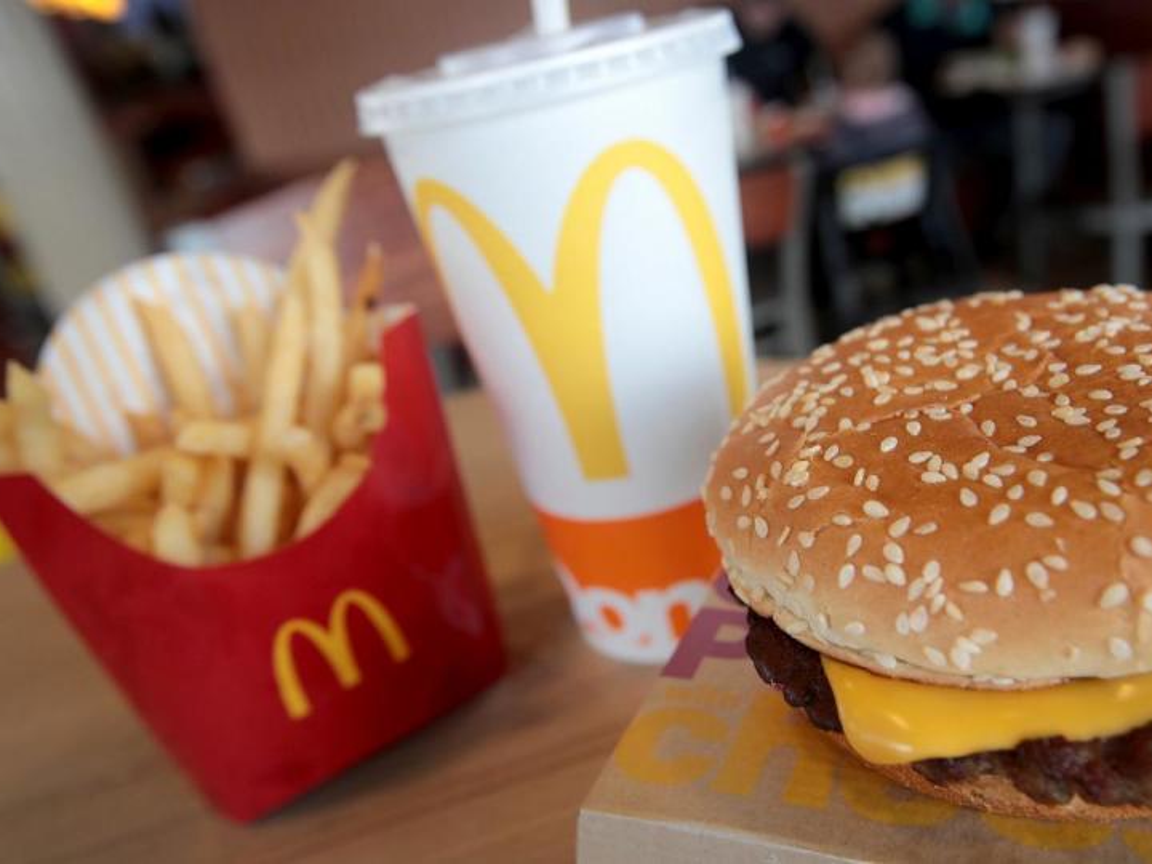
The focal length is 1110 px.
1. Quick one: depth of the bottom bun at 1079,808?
0.185 metres
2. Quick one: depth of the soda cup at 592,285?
0.235 metres
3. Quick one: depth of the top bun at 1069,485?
0.175 metres
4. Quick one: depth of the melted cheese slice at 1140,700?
0.171 metres
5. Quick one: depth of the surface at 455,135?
0.223 metres
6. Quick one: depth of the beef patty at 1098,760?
0.173 metres
